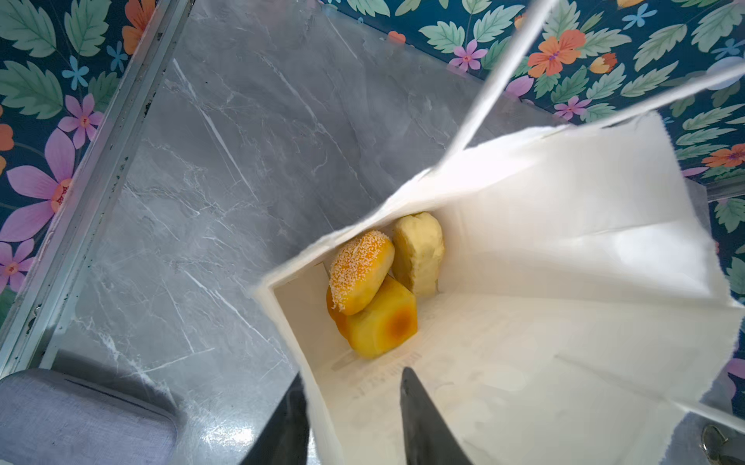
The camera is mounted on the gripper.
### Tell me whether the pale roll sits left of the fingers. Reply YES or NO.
NO.

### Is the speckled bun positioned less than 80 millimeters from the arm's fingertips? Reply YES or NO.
NO.

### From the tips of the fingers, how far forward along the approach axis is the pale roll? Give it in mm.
About 177 millimeters.

